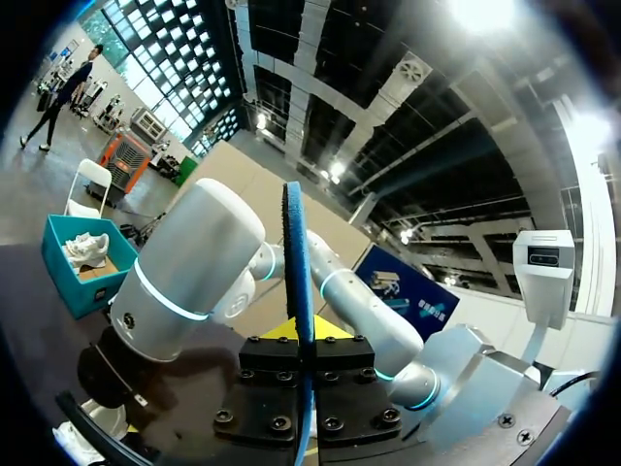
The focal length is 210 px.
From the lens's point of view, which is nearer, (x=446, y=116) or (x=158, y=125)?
(x=158, y=125)

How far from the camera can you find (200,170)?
224.7 cm

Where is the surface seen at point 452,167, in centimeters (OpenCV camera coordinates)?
(384.8, -188.3, 427.0)

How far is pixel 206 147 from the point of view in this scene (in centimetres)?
766.7

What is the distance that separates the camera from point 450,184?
4.829m

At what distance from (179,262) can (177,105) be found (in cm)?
895.1

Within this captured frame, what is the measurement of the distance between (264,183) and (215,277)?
2.256 meters

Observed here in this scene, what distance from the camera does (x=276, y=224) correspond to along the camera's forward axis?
221.0 centimetres

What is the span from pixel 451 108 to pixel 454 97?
12.21 inches

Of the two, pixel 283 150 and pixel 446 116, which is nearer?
pixel 446 116

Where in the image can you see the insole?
(296, 252)

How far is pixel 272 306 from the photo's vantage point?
6.956ft

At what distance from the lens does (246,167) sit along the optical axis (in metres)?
2.293

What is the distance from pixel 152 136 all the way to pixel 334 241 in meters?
2.912

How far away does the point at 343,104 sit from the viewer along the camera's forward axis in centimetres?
465.4

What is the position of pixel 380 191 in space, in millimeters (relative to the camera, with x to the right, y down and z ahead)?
(2726, -1744, 7306)

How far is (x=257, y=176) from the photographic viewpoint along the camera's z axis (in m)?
2.285

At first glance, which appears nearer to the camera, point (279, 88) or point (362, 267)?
point (362, 267)
